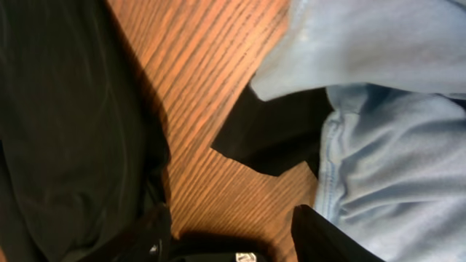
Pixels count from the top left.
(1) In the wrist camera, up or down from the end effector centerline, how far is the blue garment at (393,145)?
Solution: 1.2 cm up
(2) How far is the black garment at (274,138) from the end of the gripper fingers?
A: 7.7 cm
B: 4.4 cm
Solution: A: 7.7 cm
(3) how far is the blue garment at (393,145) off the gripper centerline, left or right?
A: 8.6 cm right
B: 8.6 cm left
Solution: A: 8.6 cm right
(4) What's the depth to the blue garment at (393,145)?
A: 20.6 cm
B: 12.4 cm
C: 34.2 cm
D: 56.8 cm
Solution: B: 12.4 cm
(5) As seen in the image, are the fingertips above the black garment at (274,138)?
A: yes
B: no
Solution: B: no
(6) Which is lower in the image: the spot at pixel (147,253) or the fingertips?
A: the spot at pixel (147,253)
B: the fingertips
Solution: A: the spot at pixel (147,253)
